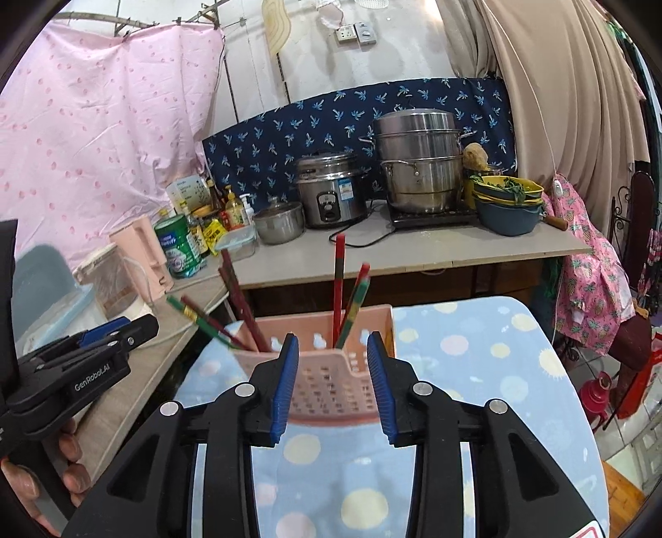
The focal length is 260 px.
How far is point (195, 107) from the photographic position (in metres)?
0.88

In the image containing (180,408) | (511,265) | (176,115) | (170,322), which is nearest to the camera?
(180,408)

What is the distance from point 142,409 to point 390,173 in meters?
0.86

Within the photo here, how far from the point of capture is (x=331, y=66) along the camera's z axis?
2.927ft

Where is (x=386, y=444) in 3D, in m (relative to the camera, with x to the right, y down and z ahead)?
(0.067, 0.207, 0.266)

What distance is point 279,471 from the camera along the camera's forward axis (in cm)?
25.4

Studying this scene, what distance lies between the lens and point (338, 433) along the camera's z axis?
0.30 m

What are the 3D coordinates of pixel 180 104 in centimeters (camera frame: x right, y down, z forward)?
(-66.2, -75.1, 77.4)

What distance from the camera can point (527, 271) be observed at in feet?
2.16

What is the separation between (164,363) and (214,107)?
4.159ft

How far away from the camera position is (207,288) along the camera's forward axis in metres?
0.63

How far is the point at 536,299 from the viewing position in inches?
28.23

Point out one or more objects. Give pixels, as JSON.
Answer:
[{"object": "red chopstick", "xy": [338, 282]}]

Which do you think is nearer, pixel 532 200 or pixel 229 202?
pixel 532 200

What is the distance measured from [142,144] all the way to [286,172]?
2.230ft

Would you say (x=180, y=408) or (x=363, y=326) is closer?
(x=180, y=408)

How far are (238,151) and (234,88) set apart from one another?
374 mm

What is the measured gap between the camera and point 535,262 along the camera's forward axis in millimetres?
635
